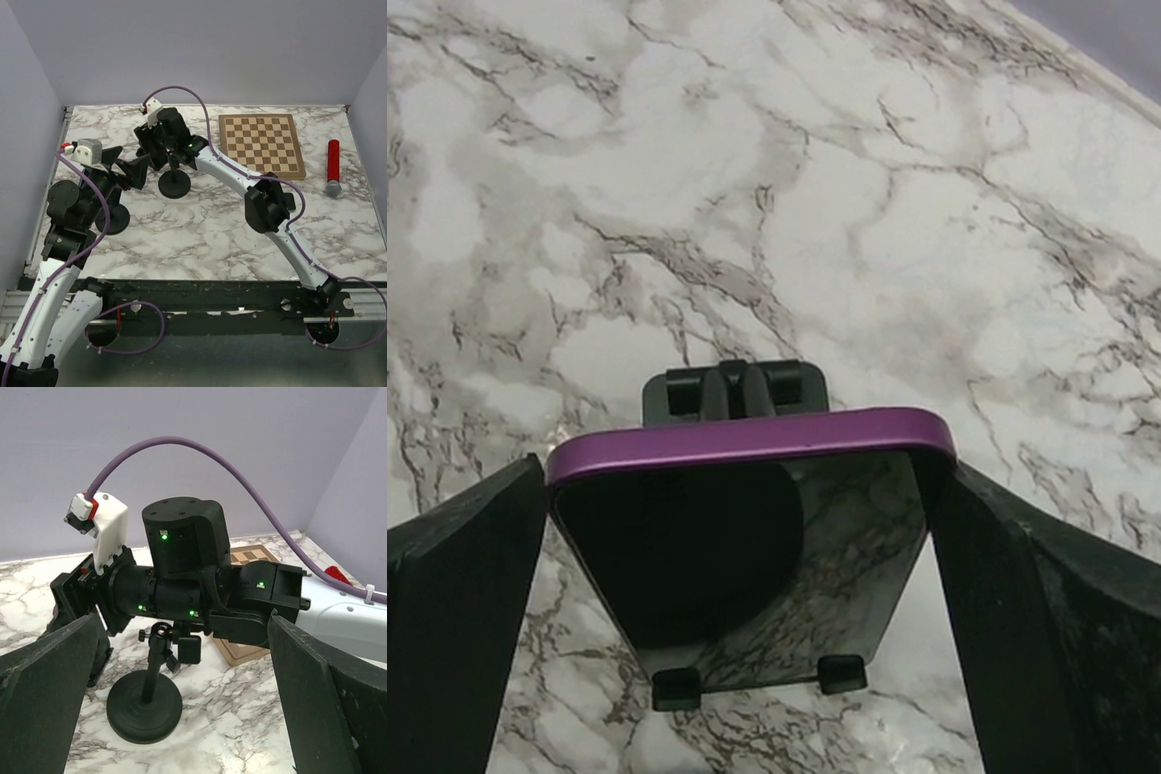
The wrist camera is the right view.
Q: What is the fingertip distance to the phone near (743, 542) in m? Leave out the unit.
A: 0.015
